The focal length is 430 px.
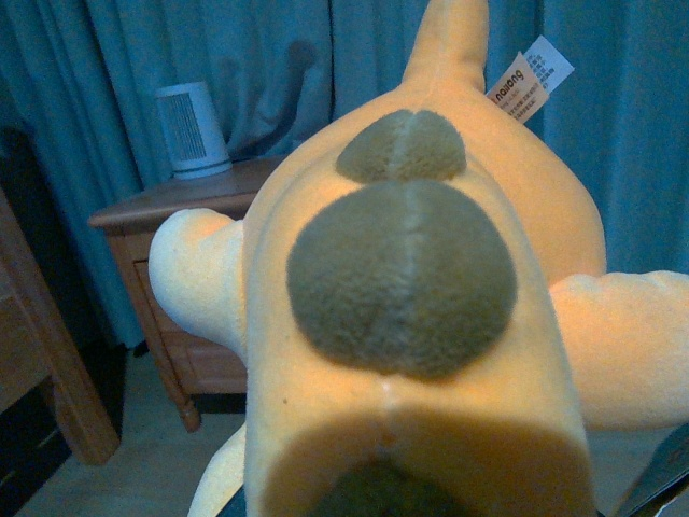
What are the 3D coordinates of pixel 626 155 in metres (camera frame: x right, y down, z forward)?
(0.537, -0.205, 0.809)

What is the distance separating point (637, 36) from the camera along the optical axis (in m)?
0.725

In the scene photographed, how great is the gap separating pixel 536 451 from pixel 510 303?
22 mm

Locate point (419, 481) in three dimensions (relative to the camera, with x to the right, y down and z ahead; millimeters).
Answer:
(11, 32, 62)

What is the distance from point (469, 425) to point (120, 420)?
1.129 meters

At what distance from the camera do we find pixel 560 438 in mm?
64

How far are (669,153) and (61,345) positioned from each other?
1194 millimetres

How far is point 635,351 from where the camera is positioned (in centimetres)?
9.7

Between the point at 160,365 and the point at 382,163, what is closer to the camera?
the point at 382,163

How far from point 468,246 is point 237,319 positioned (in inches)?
2.78

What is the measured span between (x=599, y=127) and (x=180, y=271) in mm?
898

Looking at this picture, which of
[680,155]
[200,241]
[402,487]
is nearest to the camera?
[402,487]

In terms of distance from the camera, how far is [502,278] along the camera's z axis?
2.58 inches

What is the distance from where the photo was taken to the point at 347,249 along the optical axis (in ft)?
0.201

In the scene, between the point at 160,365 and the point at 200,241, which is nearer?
the point at 200,241

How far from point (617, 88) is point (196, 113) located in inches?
31.63

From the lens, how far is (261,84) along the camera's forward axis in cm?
92.6

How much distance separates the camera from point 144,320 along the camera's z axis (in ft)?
2.676

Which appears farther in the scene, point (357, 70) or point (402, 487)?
point (357, 70)

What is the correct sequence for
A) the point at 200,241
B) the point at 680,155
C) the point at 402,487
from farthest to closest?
the point at 680,155 → the point at 200,241 → the point at 402,487

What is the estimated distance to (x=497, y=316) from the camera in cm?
6.3

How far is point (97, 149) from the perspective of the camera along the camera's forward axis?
3.464ft

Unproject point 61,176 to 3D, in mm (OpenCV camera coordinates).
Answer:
(-724, -224, 1088)
